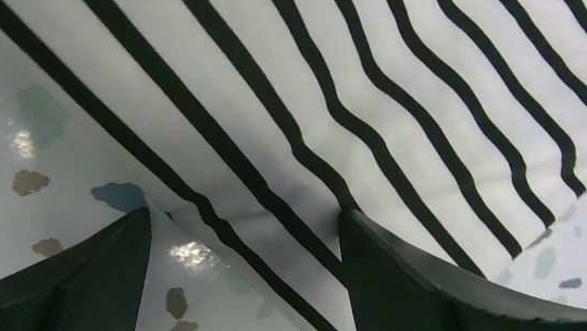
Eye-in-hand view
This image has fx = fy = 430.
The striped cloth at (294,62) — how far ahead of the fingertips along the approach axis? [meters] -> 0.033
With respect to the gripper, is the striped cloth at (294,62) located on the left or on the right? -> right
